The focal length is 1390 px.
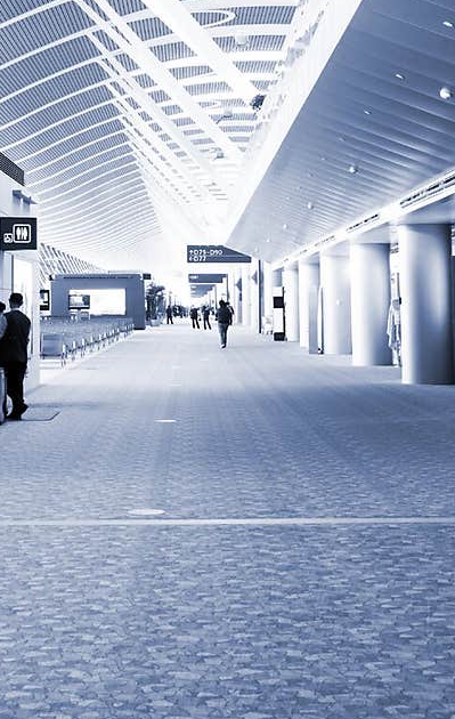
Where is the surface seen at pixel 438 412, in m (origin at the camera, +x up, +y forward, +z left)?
(-0.71, 19.53, -2.90)

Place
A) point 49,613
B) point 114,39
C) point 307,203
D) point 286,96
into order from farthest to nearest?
point 114,39, point 307,203, point 286,96, point 49,613

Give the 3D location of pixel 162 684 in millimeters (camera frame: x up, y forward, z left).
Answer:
(-1229, 5477, 252)

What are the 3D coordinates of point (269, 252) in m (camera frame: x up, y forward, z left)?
(4.67, 60.91, -1.85)

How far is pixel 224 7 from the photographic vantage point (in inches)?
1637

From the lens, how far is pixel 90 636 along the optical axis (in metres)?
6.26

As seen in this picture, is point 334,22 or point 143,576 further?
point 334,22

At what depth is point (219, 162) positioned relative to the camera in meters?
74.8

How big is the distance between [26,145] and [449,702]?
6356 cm

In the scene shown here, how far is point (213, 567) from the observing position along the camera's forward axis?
786 centimetres

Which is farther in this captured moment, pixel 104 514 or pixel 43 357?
pixel 43 357

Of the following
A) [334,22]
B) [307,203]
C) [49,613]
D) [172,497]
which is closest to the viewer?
[49,613]

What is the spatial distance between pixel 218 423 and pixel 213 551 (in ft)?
29.8

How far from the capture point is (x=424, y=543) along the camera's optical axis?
8.62 m

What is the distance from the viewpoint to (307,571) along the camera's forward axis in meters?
7.75

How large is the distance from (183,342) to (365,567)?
152 feet

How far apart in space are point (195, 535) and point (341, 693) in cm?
364

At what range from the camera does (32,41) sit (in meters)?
49.0

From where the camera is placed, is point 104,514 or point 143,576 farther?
point 104,514

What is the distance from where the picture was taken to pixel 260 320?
234ft

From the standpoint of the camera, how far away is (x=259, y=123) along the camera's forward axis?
102 ft

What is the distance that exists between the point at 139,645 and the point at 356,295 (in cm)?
2838

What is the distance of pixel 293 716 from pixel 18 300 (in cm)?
1653
